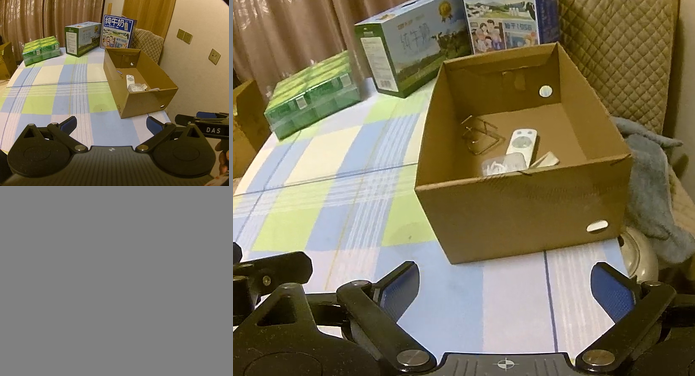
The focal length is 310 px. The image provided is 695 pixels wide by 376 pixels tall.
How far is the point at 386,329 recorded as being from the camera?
0.07 m

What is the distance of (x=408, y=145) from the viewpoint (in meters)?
0.60

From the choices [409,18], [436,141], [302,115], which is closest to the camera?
[436,141]

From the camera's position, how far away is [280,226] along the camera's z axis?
52.5cm

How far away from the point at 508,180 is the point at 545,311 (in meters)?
0.15

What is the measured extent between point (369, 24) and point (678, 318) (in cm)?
76.8

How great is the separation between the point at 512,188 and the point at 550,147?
0.784ft

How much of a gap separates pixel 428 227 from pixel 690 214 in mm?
705

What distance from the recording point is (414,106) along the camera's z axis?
0.71m

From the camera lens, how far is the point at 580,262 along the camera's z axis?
1.131 ft

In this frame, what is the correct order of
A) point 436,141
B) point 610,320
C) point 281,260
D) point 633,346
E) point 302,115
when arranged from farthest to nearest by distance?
point 302,115 → point 436,141 → point 610,320 → point 281,260 → point 633,346

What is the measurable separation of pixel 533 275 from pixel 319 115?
70.5 cm

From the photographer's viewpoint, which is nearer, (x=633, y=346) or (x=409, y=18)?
(x=633, y=346)

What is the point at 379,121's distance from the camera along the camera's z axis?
706 millimetres

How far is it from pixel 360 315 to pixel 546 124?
53.0 centimetres

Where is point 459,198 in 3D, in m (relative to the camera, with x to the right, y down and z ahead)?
(-0.005, 0.010, 0.306)

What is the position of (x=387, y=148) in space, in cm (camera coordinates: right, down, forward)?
(-15.5, -7.9, 61.8)

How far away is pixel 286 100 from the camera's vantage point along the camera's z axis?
2.366 feet

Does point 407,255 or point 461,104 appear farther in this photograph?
point 461,104

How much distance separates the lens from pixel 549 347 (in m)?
0.28

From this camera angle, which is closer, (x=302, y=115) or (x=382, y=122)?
(x=382, y=122)

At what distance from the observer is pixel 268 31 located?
4.893ft

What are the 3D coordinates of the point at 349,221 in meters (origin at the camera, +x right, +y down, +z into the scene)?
(-0.189, 0.053, 0.492)
